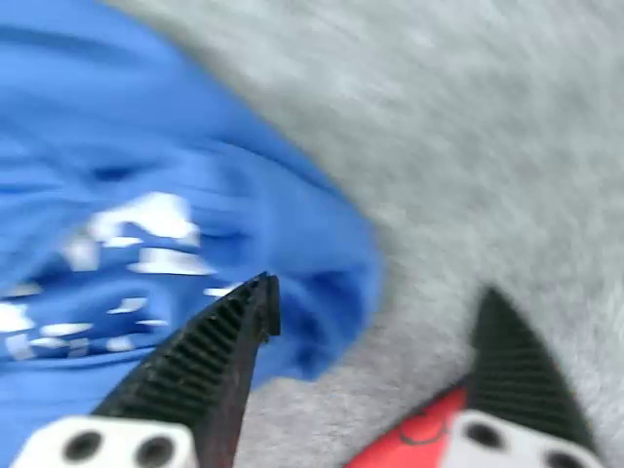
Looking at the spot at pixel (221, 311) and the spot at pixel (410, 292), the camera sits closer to the spot at pixel (221, 311).
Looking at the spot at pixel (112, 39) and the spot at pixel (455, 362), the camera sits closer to the spot at pixel (112, 39).
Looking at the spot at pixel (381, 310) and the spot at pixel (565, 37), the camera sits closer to the spot at pixel (565, 37).
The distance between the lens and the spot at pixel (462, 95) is 143 millimeters.
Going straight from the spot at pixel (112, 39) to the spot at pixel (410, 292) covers 132 millimeters.
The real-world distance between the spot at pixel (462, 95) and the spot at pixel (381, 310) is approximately 84 millimeters.
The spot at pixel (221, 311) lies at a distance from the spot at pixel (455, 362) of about 114 millimeters.
